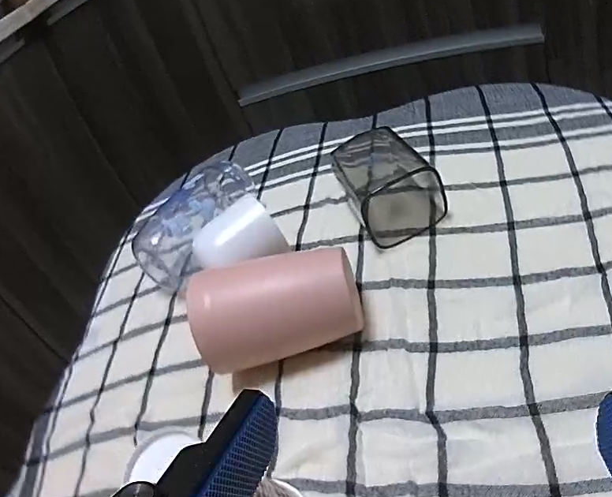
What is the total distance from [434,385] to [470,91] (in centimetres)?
36.7

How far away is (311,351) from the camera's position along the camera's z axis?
0.336 m

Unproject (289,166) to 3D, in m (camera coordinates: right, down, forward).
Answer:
(-0.020, -0.090, 0.533)

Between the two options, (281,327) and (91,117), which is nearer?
(281,327)

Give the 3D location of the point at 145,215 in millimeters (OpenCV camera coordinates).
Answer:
(-204, -41, 588)

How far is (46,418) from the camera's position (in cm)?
40.0

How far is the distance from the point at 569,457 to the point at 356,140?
11.58 inches

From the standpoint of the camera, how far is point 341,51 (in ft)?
2.753

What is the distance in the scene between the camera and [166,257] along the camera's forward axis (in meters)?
0.403

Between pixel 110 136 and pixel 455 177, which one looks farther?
pixel 110 136

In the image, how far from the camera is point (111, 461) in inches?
13.07

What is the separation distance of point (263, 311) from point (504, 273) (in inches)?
6.50

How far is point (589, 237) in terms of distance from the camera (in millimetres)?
305

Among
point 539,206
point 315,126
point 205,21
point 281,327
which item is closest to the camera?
point 281,327

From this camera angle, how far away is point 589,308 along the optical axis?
10.46 inches

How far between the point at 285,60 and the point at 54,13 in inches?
20.86

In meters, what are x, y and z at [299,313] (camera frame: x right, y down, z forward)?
(-0.005, 0.040, 0.301)

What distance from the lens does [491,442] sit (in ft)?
0.773

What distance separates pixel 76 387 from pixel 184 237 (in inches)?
7.07

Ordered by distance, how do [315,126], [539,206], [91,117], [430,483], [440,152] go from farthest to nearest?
1. [91,117]
2. [315,126]
3. [440,152]
4. [539,206]
5. [430,483]

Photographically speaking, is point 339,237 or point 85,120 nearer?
point 339,237

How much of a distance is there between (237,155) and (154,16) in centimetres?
46.0

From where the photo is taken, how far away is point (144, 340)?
416 millimetres
